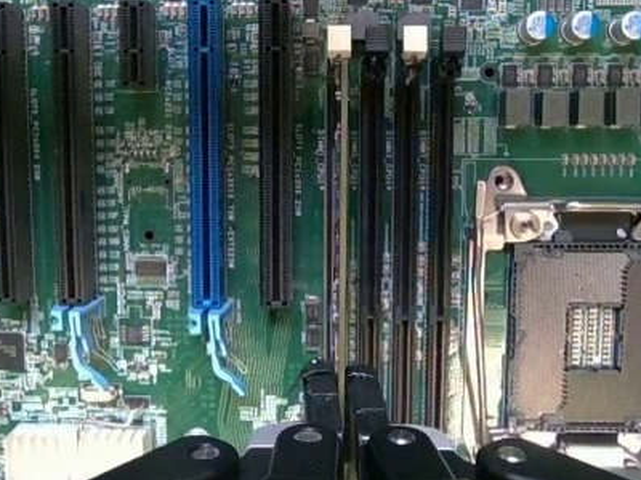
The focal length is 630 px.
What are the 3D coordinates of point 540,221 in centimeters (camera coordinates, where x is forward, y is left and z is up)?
(18.7, -6.4, 0.6)

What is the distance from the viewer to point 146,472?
0.310ft

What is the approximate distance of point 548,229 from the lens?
190 mm

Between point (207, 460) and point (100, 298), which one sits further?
point (100, 298)

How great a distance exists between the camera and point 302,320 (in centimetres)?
19.6

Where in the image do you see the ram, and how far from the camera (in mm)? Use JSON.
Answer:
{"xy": [342, 208], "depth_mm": 185}

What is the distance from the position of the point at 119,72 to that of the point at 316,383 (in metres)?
0.110

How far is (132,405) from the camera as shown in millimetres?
198

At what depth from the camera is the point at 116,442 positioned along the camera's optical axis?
19.4 centimetres

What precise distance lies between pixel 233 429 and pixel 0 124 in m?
0.118

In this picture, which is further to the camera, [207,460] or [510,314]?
[510,314]

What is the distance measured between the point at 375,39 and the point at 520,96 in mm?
47

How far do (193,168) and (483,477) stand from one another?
4.62 inches

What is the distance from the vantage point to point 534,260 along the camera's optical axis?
0.630 ft

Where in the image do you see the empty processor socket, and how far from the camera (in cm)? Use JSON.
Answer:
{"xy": [596, 328], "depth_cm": 19.7}

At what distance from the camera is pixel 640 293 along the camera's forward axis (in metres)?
0.194

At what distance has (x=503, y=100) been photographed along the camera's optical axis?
0.184 m

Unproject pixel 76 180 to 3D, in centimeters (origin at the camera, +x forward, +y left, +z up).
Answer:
(18.2, 7.3, 1.8)
